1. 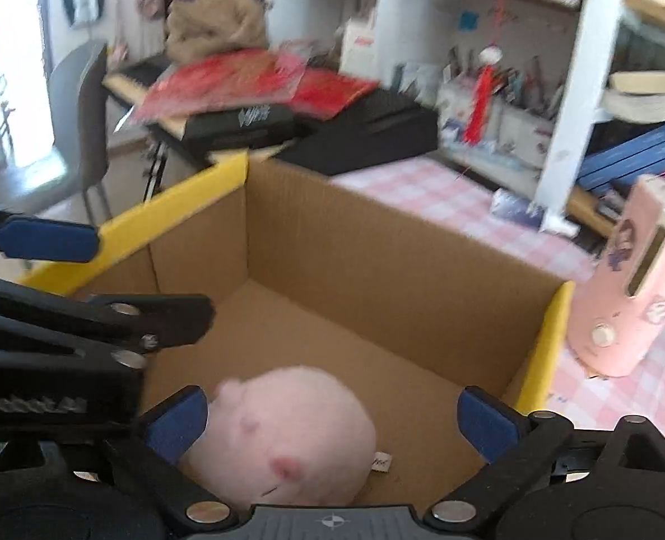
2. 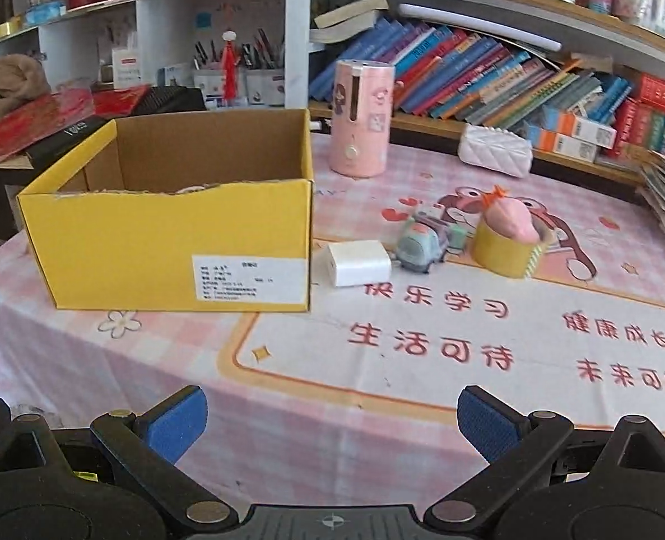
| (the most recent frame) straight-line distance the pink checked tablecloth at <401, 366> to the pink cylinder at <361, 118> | 0.360 metres |
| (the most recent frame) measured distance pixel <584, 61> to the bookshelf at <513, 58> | 0.162 metres |
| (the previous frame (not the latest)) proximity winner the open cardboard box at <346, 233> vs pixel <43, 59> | The open cardboard box at <346, 233> |
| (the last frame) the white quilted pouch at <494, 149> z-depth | 0.621 metres |
